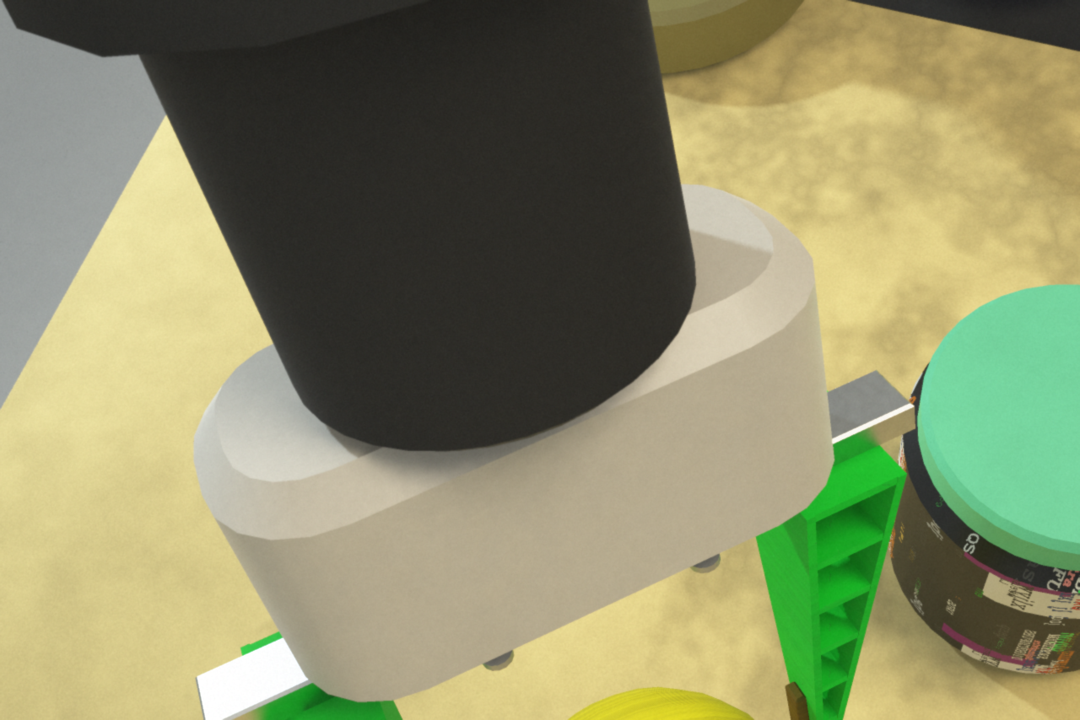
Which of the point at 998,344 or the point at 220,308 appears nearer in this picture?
the point at 998,344

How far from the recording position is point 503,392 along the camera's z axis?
0.142 m

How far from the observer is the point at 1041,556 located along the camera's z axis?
1.004 feet

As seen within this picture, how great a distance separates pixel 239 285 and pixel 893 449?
0.860ft

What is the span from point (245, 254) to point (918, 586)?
284 mm

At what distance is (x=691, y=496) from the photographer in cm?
17.3

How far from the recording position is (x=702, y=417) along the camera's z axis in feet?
0.543

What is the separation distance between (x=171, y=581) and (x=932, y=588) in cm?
25.9

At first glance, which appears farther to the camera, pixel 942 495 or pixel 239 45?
pixel 942 495

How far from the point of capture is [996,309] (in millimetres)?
332

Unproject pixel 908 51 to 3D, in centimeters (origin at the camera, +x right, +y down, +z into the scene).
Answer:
(14.8, -12.4, 50.5)

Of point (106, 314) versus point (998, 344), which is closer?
point (998, 344)

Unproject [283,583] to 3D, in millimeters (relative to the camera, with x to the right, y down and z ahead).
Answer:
(-33, 29, 161)

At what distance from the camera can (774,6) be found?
0.505 metres

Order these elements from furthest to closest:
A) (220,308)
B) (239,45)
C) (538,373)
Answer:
(220,308) → (538,373) → (239,45)

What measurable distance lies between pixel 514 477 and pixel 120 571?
0.336m

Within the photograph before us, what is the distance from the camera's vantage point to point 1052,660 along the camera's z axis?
0.362 metres

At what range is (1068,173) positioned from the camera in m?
0.464

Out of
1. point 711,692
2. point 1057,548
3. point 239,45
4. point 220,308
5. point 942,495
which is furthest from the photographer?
point 220,308

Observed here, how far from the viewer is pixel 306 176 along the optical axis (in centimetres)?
12.5

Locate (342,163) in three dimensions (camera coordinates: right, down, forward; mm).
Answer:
(-19, -19, 123)

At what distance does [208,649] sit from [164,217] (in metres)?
0.194
